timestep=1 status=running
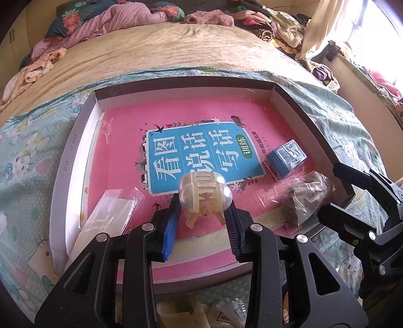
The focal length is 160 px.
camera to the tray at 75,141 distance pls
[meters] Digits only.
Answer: 0.125
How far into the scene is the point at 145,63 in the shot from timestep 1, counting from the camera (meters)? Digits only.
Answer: 0.297
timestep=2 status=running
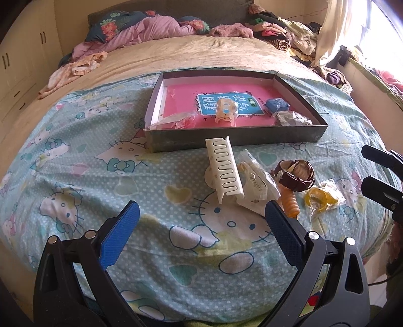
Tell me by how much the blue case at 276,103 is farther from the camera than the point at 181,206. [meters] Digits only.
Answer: 0.085
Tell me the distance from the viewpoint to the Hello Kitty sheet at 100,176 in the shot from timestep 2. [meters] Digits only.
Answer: 0.174
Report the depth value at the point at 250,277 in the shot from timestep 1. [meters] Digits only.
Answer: 0.099
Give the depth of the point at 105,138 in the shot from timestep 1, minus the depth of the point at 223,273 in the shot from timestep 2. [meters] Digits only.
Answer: 0.039
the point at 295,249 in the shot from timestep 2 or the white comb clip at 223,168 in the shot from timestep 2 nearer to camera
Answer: point at 295,249 in the shot from timestep 2
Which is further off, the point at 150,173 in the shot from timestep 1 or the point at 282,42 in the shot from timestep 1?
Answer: point at 282,42 in the shot from timestep 1
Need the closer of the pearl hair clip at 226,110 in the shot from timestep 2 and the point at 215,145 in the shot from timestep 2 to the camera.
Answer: point at 215,145 in the shot from timestep 2
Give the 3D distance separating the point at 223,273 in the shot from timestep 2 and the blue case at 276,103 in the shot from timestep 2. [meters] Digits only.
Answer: 0.277
